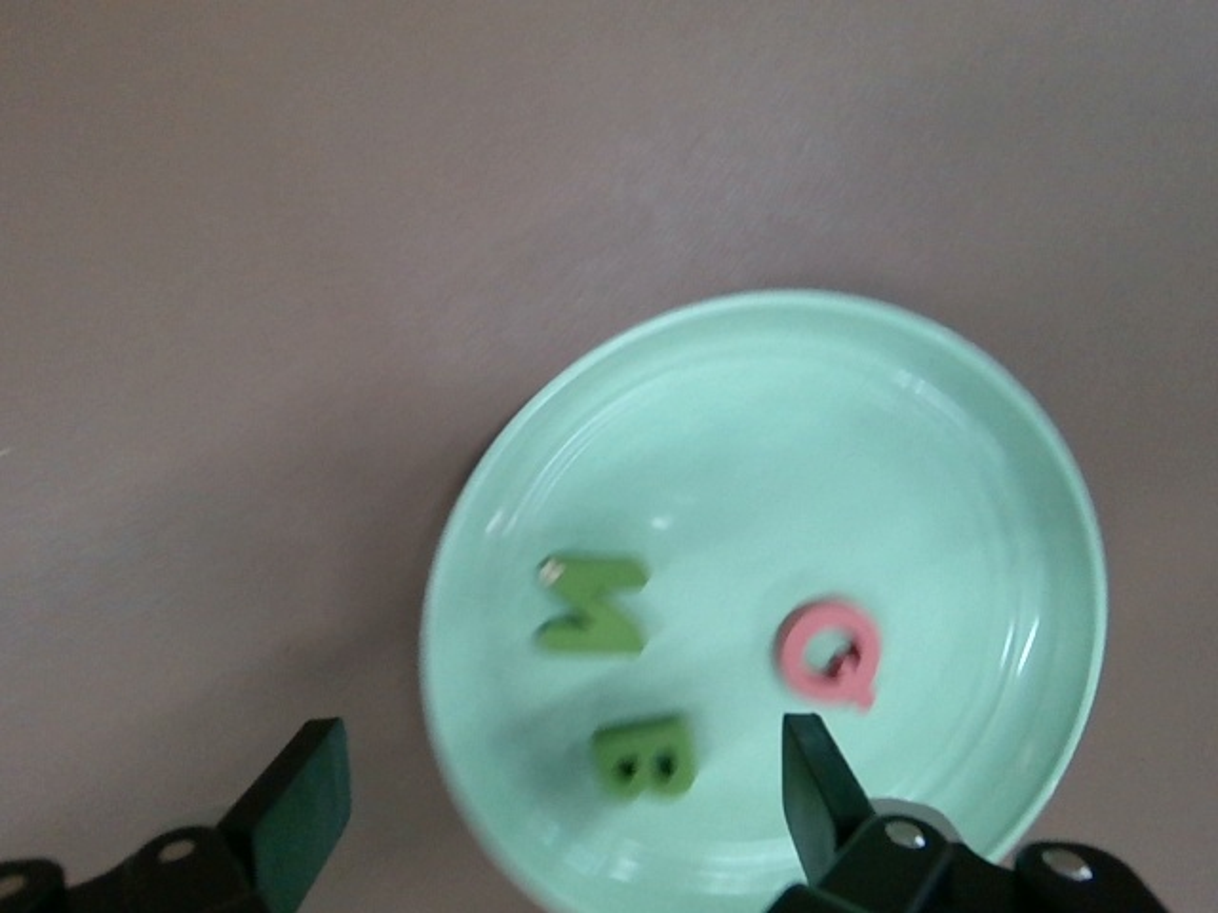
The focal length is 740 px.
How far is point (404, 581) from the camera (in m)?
0.224
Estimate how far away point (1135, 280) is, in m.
0.231
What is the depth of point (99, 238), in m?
0.204
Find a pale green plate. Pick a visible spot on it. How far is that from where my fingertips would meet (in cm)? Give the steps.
Where the fingertips would meet: at (564, 727), depth: about 16.4 cm
Pale green plate: at (785, 447), depth: about 22.5 cm
Forward = object depth - fingertip depth = 22.5 - 16.4 = 6.1 cm
Right of the fingertips: about 6.3 cm
Down from the fingertips: about -6.3 cm
Straight-line distance = sqrt(forward^2 + right^2 + down^2) = sqrt(6.1^2 + 6.3^2 + (-6.3)^2) = 10.8 cm
